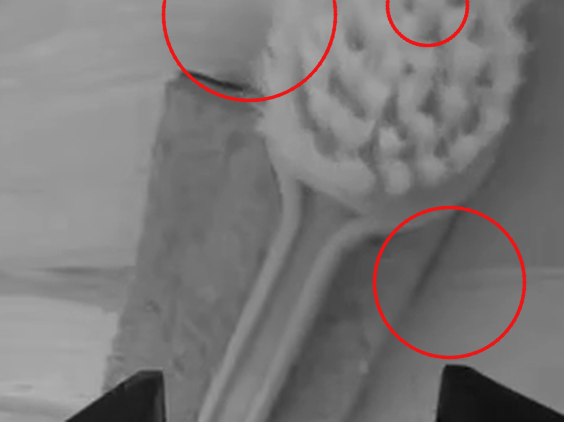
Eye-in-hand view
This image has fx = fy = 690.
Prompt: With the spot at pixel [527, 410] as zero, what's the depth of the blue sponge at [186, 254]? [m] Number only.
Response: 0.06

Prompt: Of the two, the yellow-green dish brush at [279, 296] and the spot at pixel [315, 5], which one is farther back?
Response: yellow-green dish brush at [279, 296]

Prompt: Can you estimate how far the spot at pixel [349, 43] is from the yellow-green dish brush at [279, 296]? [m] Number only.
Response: 0.05

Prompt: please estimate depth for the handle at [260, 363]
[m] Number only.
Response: 0.14

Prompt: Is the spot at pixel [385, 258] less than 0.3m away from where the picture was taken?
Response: yes

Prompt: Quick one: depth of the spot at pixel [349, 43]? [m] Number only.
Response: 0.10

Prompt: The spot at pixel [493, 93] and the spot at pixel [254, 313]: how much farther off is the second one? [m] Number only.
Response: 0.04

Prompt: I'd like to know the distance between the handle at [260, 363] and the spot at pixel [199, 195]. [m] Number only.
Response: 0.04

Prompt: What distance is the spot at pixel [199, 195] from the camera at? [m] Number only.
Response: 0.14

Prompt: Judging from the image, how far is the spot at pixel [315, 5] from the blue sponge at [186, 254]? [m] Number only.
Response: 0.07

